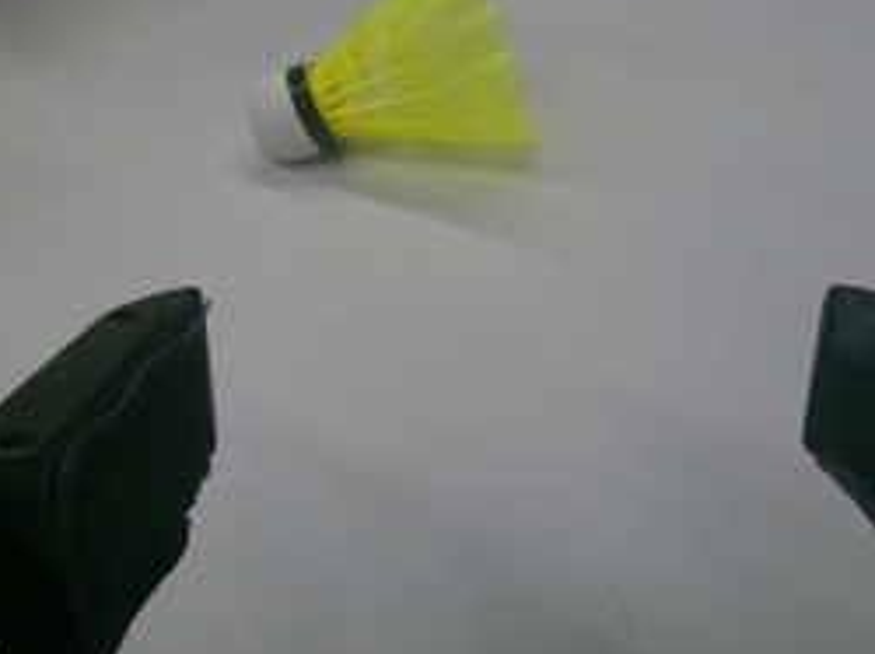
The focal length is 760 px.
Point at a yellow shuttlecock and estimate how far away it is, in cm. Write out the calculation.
Location: (411, 85)
Edge pixels: (249, 118), (498, 35)
Apparent size = √((498 - 249)² + (118 - 35)²) = 262 px
Real size ≈ 7.6 cm
Depth = focal length × real size / apparent size = 760 × 7.6 / 262 = 22.0 cm
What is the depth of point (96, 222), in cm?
21.8
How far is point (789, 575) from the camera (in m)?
0.132
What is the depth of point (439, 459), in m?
0.153
